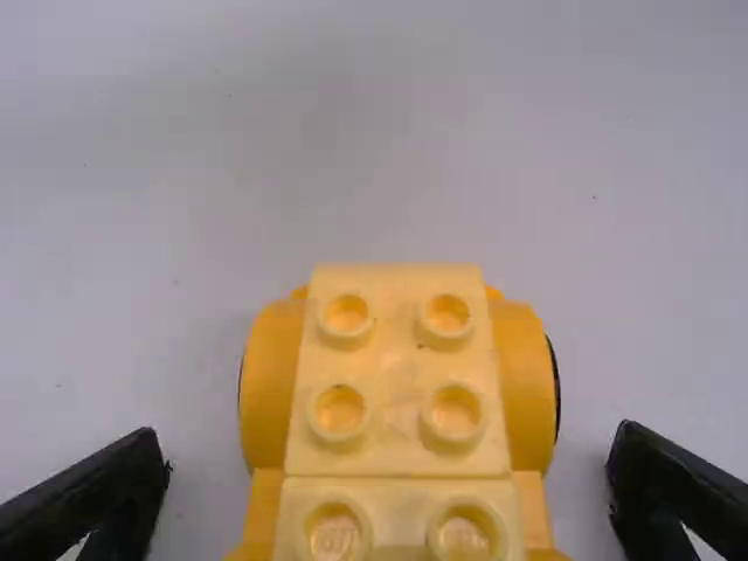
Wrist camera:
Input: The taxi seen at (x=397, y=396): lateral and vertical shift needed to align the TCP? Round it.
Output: For a straight-on approach to the taxi seen at (x=397, y=396), shift the end effector 0 inches to the right and 1 inch up.
